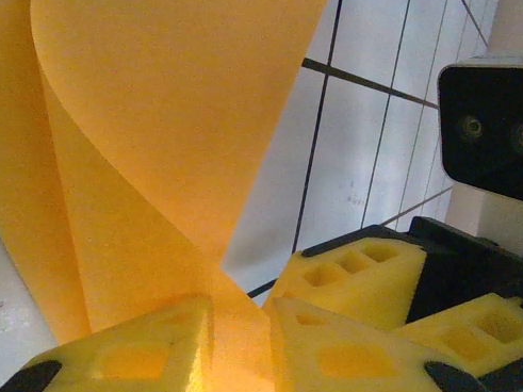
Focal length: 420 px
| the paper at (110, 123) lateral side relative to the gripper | left |
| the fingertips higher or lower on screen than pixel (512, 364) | higher |
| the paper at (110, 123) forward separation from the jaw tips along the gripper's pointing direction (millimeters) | 27 |
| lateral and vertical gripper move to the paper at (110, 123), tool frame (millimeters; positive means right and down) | -32, -36 |
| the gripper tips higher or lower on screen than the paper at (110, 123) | lower |
